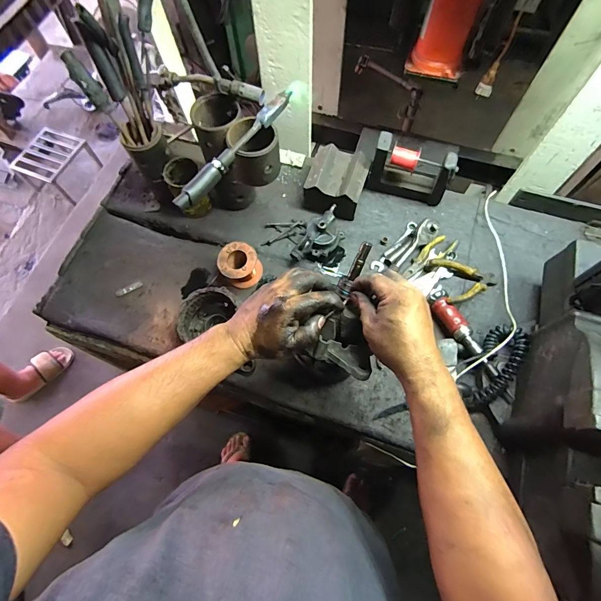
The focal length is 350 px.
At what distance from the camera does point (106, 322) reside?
75.0cm

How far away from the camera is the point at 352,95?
7.444ft

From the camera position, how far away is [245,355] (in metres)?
0.45

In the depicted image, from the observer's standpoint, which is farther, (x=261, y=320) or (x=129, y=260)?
(x=129, y=260)

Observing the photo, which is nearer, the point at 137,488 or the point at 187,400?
the point at 187,400

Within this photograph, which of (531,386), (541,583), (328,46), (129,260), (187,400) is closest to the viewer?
(541,583)

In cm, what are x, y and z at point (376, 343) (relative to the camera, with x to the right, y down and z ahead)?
(8.7, 5.0, 40.3)

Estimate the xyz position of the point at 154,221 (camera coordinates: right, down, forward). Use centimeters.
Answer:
(-34.8, -18.7, 83.4)

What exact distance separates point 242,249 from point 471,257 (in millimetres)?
498

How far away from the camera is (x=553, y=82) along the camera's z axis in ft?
3.04

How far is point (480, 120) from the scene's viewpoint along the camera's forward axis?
2303mm

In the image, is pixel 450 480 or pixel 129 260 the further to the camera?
pixel 129 260

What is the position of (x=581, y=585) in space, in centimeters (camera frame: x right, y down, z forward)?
(29.6, 30.0, 36.9)

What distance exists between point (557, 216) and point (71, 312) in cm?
107.3

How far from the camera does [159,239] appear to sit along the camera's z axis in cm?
80.7

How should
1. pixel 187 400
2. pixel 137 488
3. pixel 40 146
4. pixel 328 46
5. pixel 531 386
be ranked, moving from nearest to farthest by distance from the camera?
1. pixel 187 400
2. pixel 531 386
3. pixel 328 46
4. pixel 137 488
5. pixel 40 146

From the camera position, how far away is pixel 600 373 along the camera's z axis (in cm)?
40.8

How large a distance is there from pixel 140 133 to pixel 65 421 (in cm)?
57.0

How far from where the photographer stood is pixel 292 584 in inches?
10.69

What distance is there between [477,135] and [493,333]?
222.3 centimetres

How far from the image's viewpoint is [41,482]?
30.8 cm

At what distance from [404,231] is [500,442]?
456 millimetres

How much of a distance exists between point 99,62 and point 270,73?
386 millimetres
